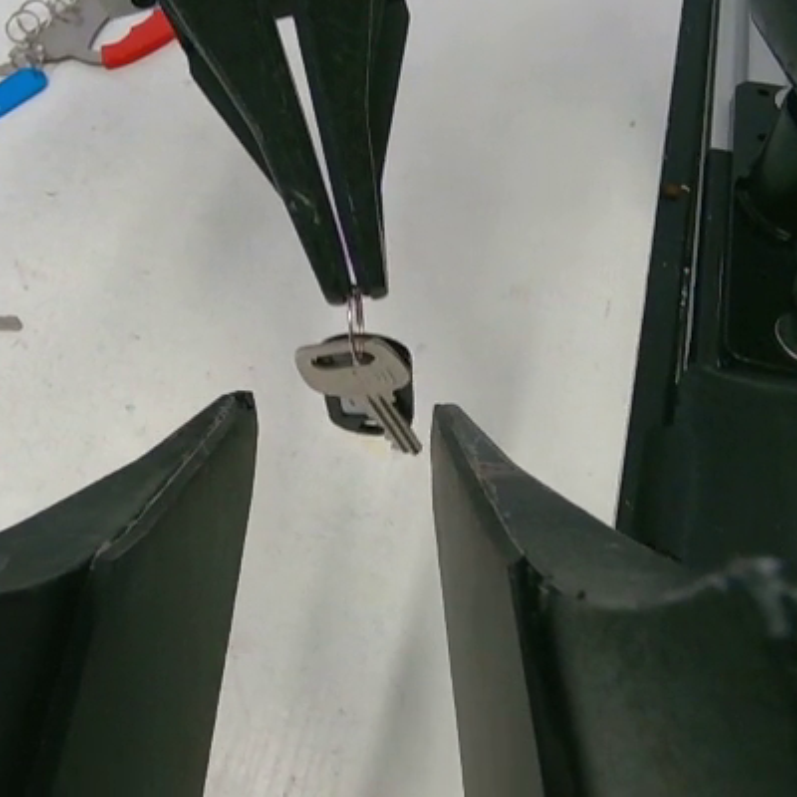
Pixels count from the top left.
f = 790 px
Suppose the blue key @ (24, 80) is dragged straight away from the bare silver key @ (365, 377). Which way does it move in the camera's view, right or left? Left.
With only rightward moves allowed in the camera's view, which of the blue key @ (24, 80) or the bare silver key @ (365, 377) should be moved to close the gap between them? The blue key.
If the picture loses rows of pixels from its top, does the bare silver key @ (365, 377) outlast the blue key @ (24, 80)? Yes.
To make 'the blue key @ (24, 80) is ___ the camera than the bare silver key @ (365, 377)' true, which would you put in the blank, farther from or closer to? Farther from.
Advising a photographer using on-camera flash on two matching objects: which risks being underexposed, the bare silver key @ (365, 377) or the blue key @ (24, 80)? The blue key.
